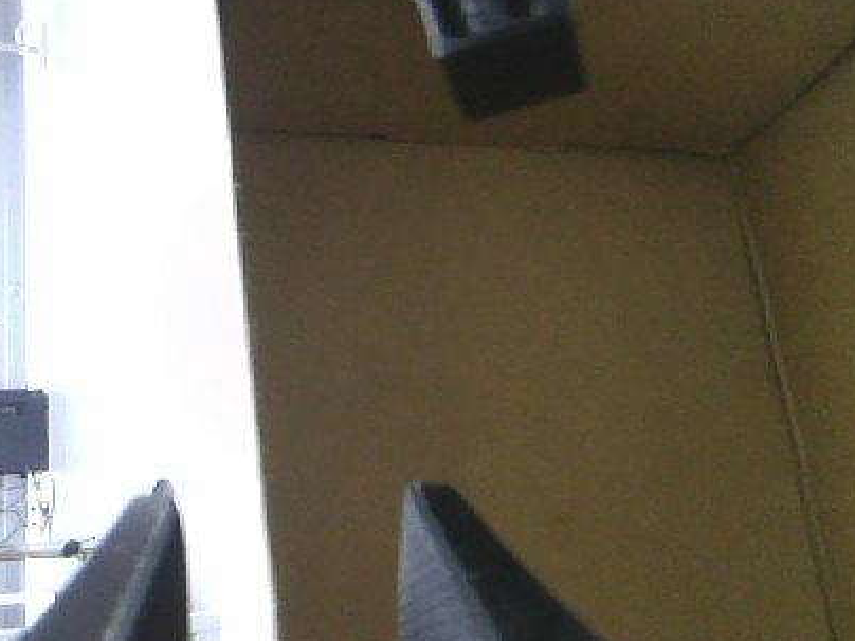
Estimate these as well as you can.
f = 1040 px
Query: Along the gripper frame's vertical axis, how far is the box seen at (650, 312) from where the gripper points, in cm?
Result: Down: 3.9 centimetres.
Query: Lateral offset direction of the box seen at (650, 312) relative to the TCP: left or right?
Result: Right.
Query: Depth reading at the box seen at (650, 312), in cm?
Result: 30.0 centimetres.
